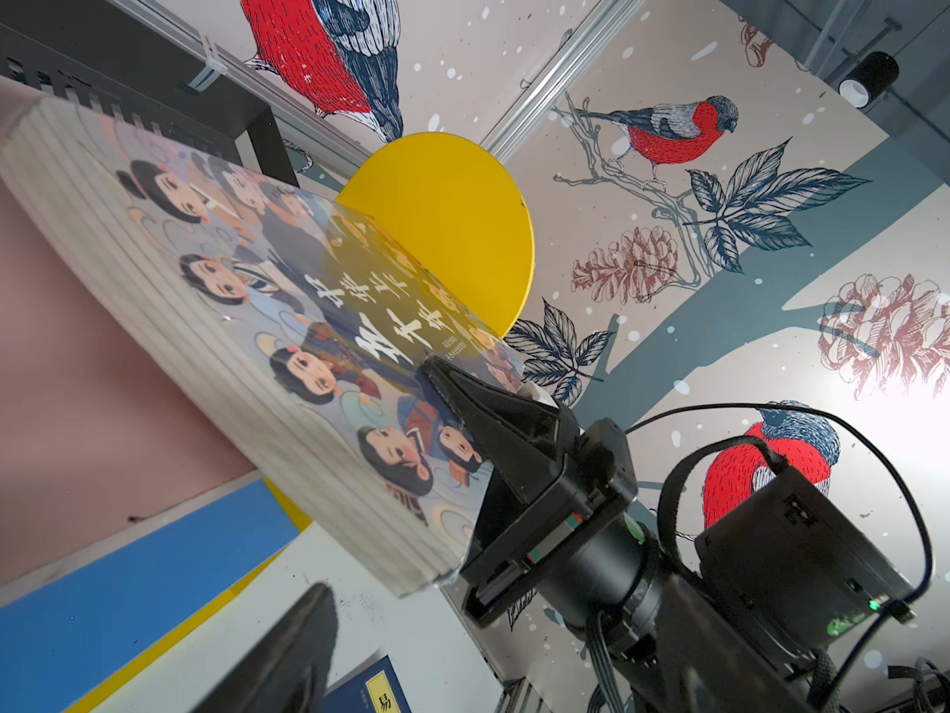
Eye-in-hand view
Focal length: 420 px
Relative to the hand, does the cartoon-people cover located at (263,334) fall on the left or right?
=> left
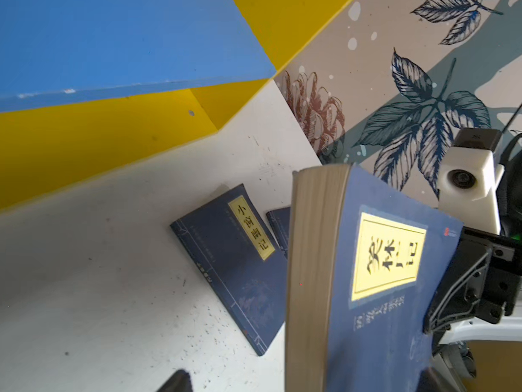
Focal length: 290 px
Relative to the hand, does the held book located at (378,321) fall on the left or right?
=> right
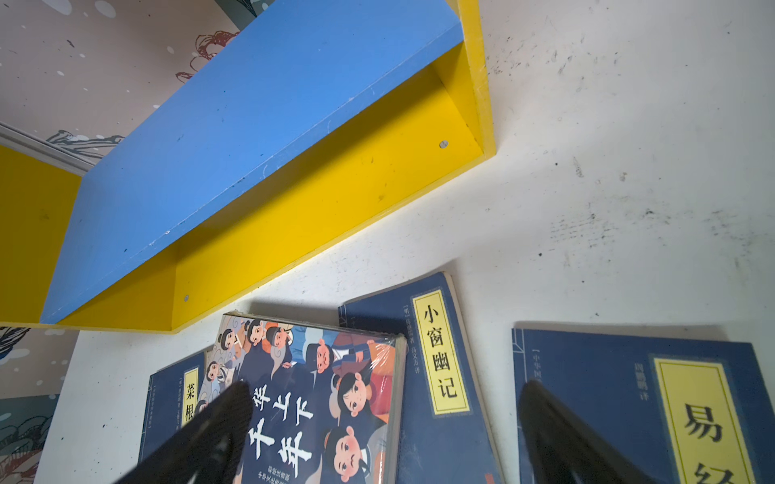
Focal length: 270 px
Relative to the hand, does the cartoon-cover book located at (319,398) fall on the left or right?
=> left
